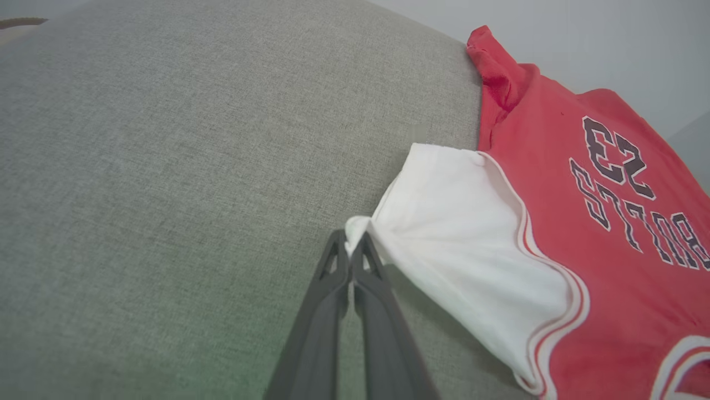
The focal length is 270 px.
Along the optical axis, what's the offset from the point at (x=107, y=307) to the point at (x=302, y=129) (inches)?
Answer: 2.6 inches
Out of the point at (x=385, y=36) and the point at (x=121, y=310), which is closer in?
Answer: The point at (x=121, y=310)
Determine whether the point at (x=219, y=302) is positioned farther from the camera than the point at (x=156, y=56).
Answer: Nope
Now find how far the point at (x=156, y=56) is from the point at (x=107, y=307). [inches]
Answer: 6.7 inches
